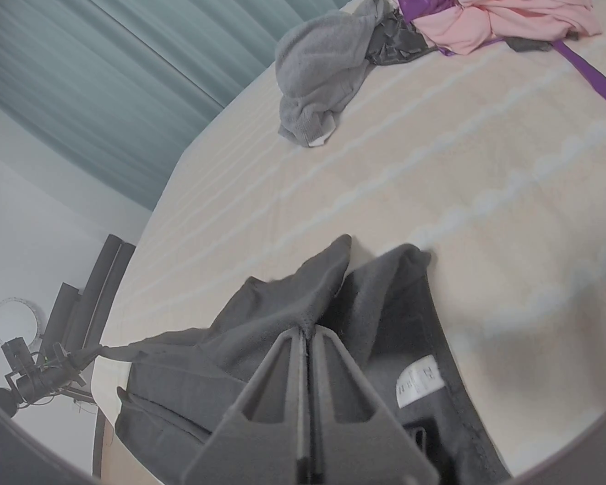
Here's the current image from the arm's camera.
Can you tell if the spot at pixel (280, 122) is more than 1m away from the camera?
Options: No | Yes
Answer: No
